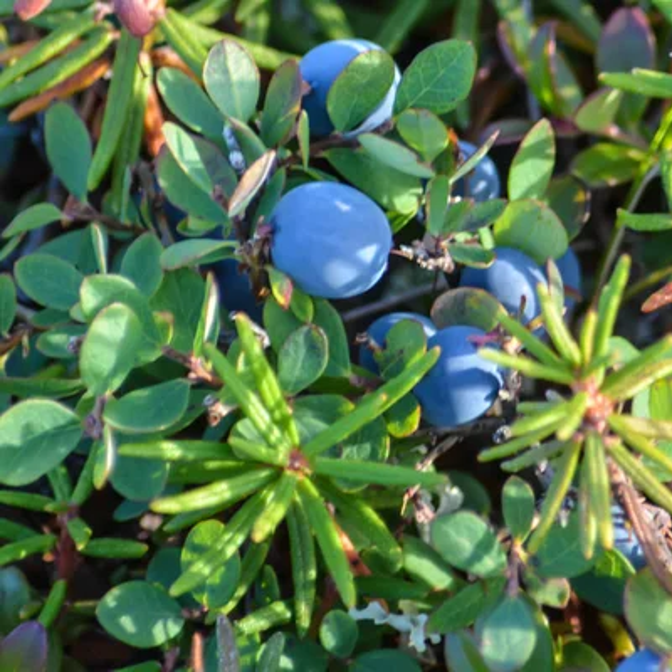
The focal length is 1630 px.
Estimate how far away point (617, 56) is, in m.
0.154
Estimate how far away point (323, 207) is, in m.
0.125
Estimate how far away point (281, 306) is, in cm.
12.9
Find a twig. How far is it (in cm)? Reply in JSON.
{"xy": [645, 533], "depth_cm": 11.8}
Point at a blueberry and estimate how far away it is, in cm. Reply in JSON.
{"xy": [330, 239], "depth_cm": 12.5}
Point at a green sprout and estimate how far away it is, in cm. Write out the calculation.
Pixel: (276, 476)
Edge pixels: (172, 587), (434, 348)
Size in pixels = √((434 - 172)² + (587 - 348)²) = 355 px
Real size ≈ 2.6 cm
Distance = focal length × real size / size in pixels = 1630 × 2.6 / 355 = 11.9 cm
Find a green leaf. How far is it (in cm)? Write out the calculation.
Pixel: (116, 108)
Edge pixels: (94, 189), (133, 36)
Size in pixels = √((133 - 94)² + (189 - 36)²) = 158 px
Real size ≈ 1.4 cm
Distance = focal length × real size / size in pixels = 1630 × 1.4 / 158 = 14.4 cm
